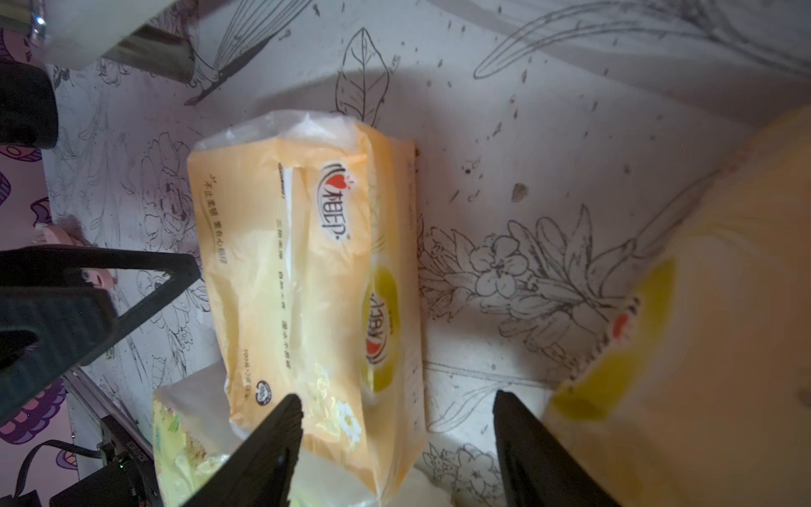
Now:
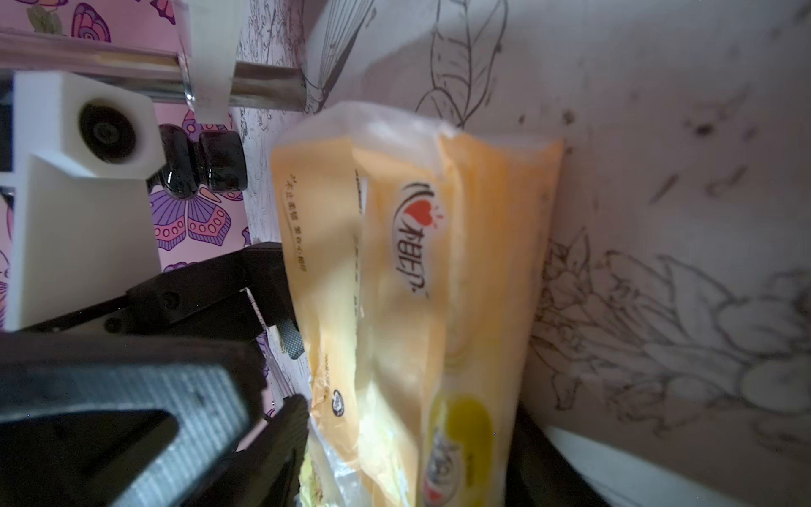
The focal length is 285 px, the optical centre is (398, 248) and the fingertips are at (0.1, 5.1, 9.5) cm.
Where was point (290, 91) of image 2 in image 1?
[170, 57]
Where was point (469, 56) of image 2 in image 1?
[364, 98]
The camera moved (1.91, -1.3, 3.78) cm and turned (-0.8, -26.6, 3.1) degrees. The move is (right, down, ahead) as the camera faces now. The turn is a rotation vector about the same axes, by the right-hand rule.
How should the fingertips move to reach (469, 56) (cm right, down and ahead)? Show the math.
In image 1: (364, 98)
Lens distortion: small
Without the rotation = (364, 98) rotated by (0.8, 26.6, -3.1) degrees = (492, 84)
Shift in y = 84 - 56 = 28 px
Pixels from centre = 84 - 248 = -164 px
Depth = (focal length × move down - pixels from centre × move ahead) / shift = (285 × (-1.3) - (-164) × 3.78) / 28 = (-370.5 - (-619.92)) / 28 = 249.42 / 28 = 8.9 cm
Right of the camera ≈ 2.2 cm
Down from the camera ≈ -5.6 cm
Offset = (right, down, depth) - fingertips = (2.2, -5.6, 8.9) - (0.1, 5.1, 9.5) = (2.1, -10.7, -0.6) cm
Between the fingers? no
